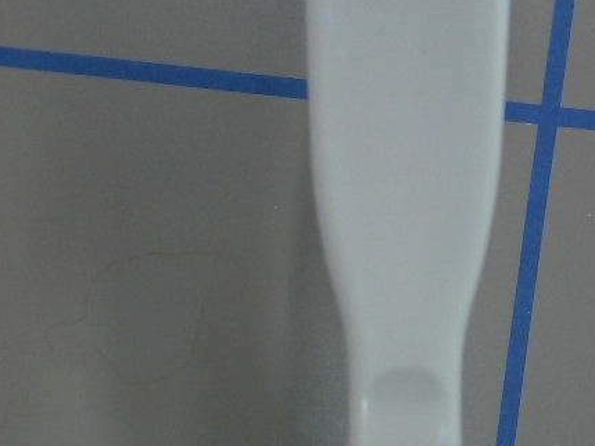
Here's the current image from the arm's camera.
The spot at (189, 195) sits 33.8 centimetres from the camera.
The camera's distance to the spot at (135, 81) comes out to 33.6 centimetres.
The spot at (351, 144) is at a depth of 13.4 centimetres.
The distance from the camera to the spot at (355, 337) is 13.8 centimetres.
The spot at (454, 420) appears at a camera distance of 13.8 centimetres.
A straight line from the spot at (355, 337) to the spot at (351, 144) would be 4.2 centimetres long.
